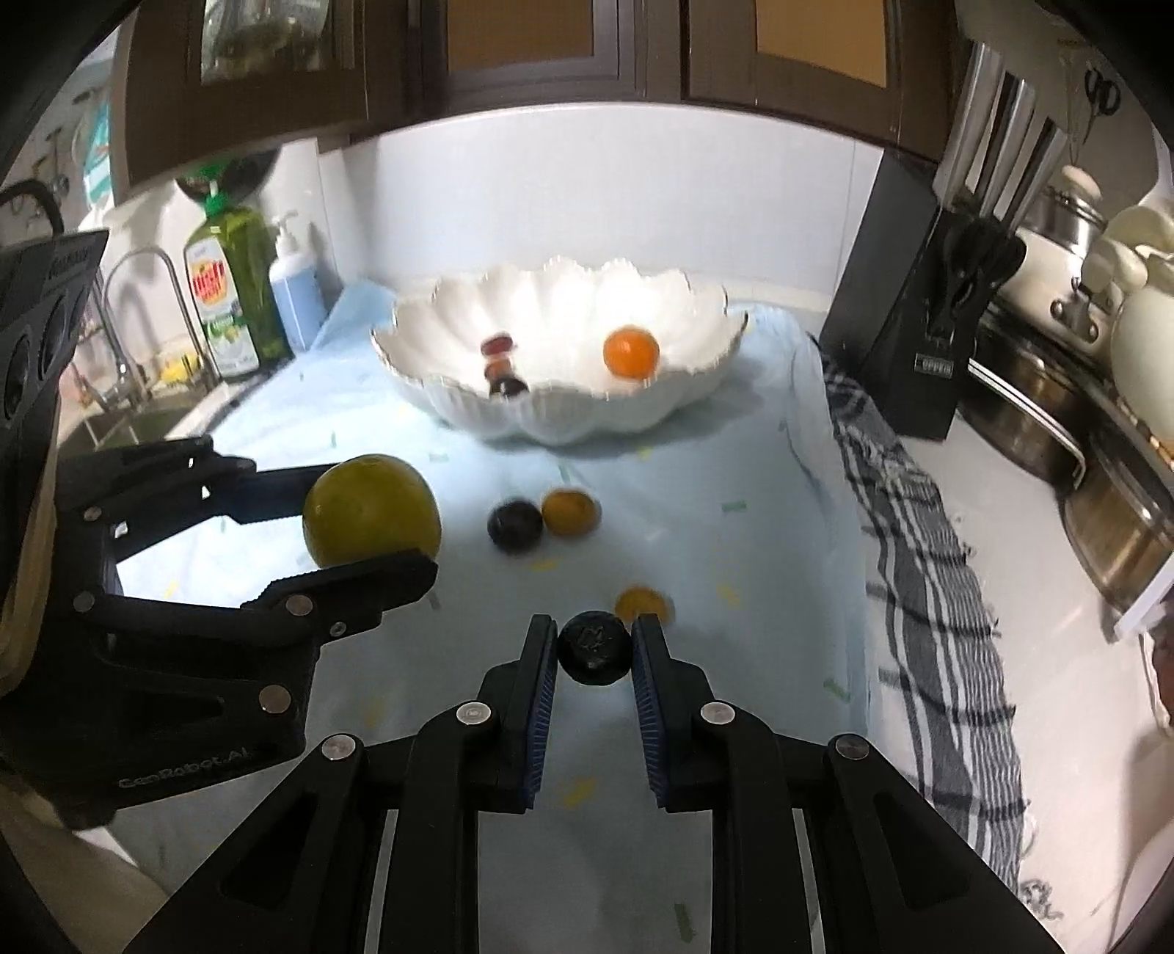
Using a heat-style depth colormap where near is light and far is dark, would the small dark round fruit seen at (x=593, y=649) or the black knife block seen at (x=913, y=322) be the darker patch? Answer the small dark round fruit seen at (x=593, y=649) or the black knife block seen at (x=913, y=322).
the black knife block
After turning the image 90 degrees clockwise, is the black knife block seen at (x=913, y=322) above or below the dark plum?
below
